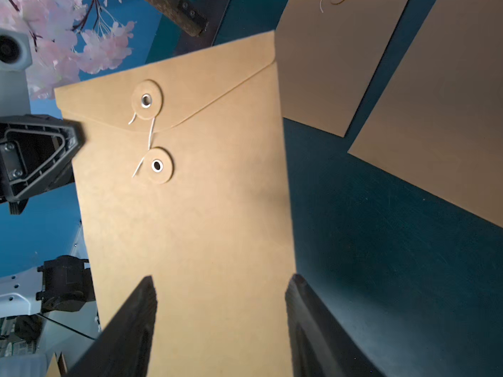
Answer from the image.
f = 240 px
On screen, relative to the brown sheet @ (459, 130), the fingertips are lower.
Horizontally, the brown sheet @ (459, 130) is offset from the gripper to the right.
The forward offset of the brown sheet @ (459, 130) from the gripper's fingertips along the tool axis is 14.6 centimeters.
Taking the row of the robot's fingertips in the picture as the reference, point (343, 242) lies above it.
